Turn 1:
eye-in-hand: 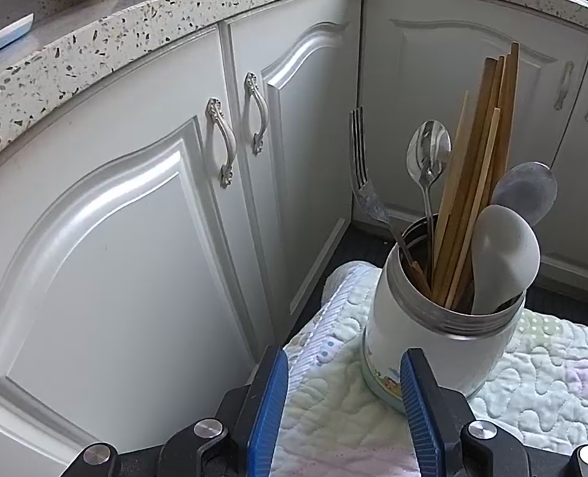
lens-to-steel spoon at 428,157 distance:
21.9 centimeters.
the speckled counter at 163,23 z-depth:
24.5 centimeters.
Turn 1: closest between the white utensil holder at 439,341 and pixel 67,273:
The white utensil holder at 439,341.
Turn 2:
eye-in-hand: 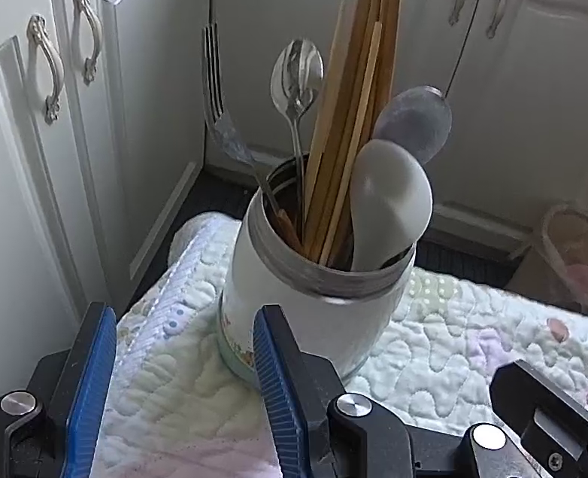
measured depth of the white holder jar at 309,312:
21.4 centimeters.
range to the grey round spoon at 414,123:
21.8 centimeters.
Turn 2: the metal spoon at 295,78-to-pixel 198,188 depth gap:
79.9 centimeters.
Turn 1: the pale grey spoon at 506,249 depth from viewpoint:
18.9 centimeters.
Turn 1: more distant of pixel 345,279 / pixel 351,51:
Pixel 351,51.
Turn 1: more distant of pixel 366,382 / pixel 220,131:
Pixel 220,131.
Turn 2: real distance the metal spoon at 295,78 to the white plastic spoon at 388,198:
7.7 centimeters.
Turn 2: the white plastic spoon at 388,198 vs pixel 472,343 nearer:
The white plastic spoon at 388,198.
